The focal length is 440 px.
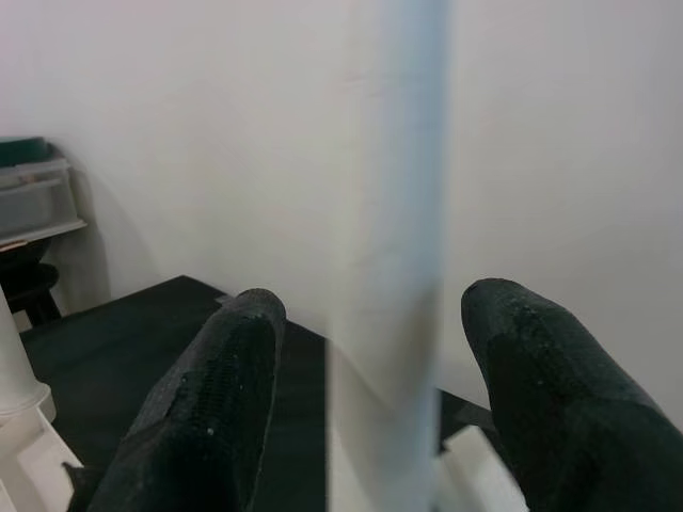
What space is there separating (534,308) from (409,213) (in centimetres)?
2.9

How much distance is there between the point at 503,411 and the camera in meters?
0.080

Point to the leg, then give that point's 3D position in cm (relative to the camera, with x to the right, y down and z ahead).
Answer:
(390, 268), at (0.9, 0.3, 9.0)

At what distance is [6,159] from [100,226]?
0.690 feet

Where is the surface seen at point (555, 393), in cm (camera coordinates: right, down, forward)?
(3.1, 2.0, 6.3)

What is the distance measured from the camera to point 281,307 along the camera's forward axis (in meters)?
0.107

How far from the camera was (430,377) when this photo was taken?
0.101m

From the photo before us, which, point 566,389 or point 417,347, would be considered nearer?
point 566,389

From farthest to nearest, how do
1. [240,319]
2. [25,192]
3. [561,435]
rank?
[25,192] → [240,319] → [561,435]

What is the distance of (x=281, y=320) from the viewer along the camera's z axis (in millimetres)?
104

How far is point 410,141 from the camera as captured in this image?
0.098 meters

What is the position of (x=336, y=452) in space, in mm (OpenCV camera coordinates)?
(-2, 49, 109)

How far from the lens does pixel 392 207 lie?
8.6 cm

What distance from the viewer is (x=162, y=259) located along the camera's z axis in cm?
89.5

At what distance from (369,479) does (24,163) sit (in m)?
1.066

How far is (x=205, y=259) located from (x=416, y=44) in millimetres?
799

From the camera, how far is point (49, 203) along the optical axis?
3.111 ft

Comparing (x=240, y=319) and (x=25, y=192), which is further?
(x=25, y=192)
